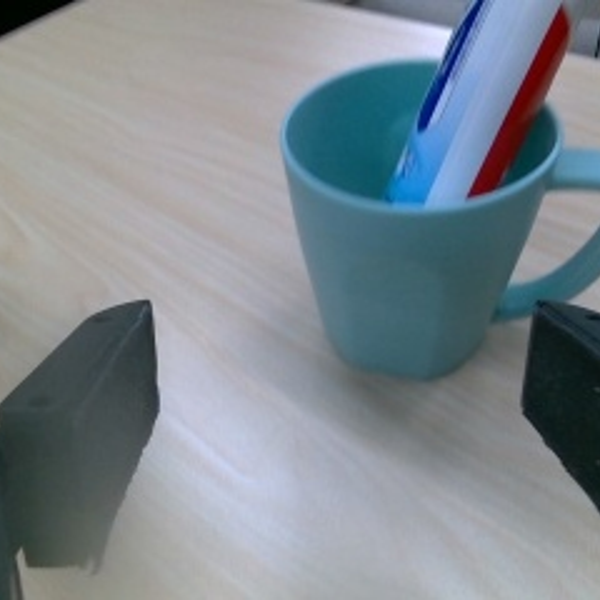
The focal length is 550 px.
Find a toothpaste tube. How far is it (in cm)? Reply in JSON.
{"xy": [506, 48], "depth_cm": 15.0}
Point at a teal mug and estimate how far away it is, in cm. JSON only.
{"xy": [411, 268], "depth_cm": 16.8}
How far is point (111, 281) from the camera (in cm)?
28.6
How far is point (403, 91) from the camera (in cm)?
21.0
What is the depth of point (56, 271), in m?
0.30
